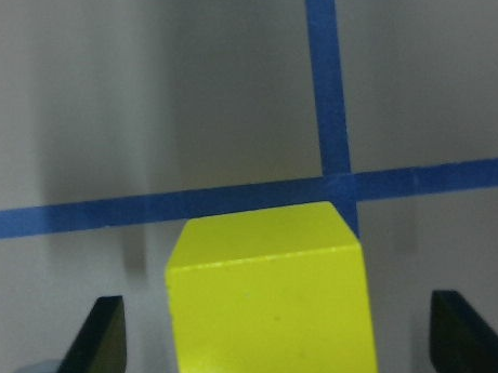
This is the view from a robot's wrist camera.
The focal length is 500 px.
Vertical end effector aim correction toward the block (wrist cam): up
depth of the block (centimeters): 12
